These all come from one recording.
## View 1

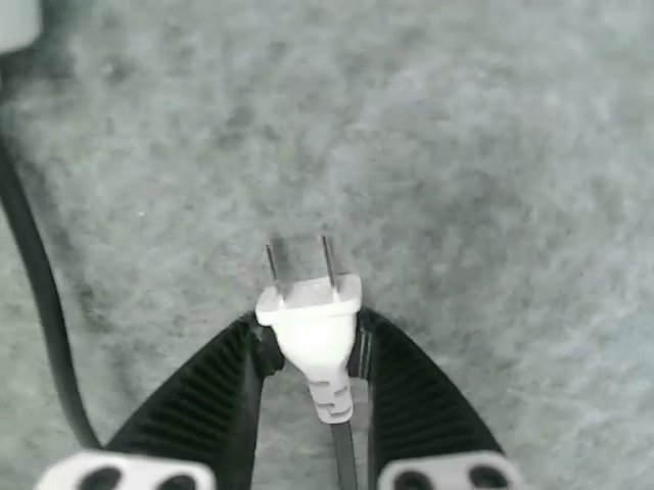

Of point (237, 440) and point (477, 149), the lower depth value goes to point (237, 440).
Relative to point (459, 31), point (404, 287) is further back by 2.8 centimetres.
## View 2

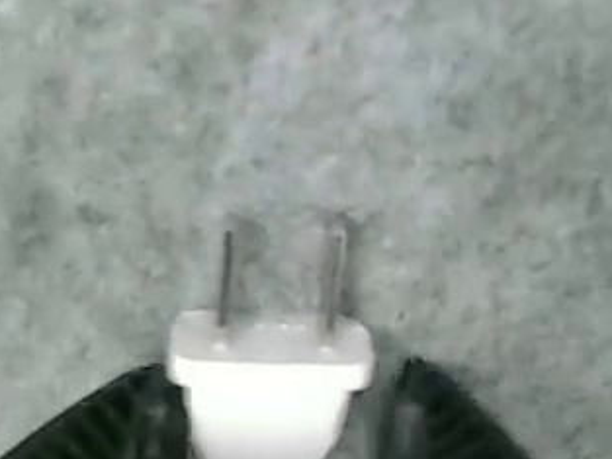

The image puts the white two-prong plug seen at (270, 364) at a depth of 11.7 centimetres.
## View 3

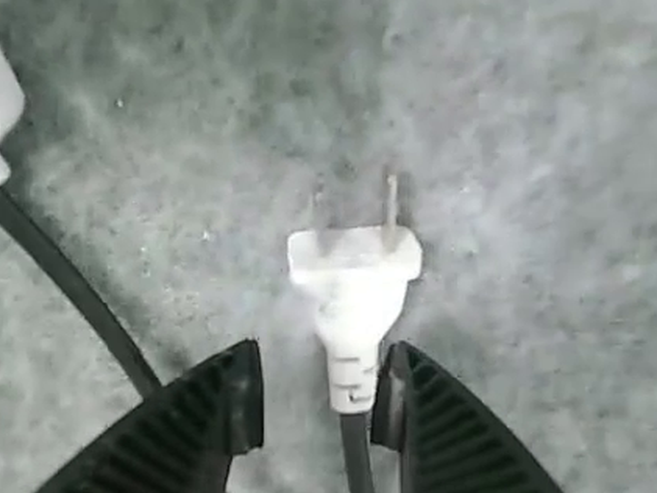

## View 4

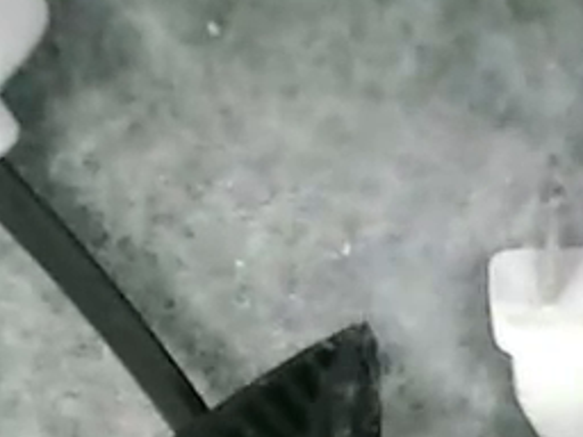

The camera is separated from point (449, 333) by 12.9 centimetres.
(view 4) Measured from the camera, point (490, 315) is 12.7 centimetres away.
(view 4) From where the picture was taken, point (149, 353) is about 13.0 centimetres away.
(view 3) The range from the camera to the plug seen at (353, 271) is 14.2 centimetres.
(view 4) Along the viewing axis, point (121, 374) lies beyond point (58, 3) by 2.3 centimetres.
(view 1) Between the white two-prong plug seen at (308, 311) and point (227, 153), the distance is 4.1 centimetres.
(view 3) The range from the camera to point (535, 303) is 15.7 centimetres.
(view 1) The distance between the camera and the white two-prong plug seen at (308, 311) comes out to 10.9 centimetres.
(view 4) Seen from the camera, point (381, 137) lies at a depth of 11.8 centimetres.
